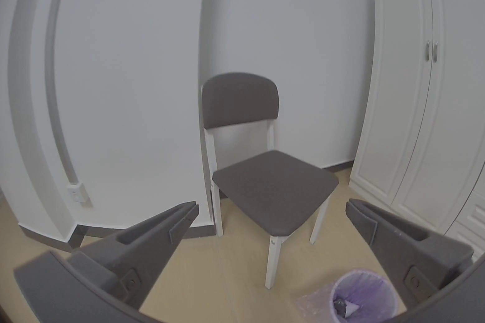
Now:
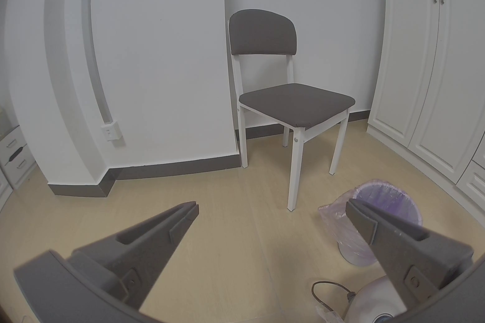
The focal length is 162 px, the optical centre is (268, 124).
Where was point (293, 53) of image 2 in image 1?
[274, 117]
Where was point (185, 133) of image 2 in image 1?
[155, 204]
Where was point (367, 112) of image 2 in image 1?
[349, 164]
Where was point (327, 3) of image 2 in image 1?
[313, 57]
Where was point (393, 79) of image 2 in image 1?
[377, 138]
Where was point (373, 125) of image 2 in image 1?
[355, 181]
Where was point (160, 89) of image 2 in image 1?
[126, 159]
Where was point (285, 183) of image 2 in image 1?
[262, 256]
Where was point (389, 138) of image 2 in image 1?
[372, 195]
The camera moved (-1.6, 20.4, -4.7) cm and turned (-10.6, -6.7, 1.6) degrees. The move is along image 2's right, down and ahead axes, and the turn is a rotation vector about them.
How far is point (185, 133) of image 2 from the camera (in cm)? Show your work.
Match in image 1: (155, 204)
Lens distortion: too large to triangulate
Estimated depth: about 73.7 cm
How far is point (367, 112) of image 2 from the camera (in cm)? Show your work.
Match in image 1: (349, 164)
Lens distortion: too large to triangulate
Estimated depth: about 143.9 cm
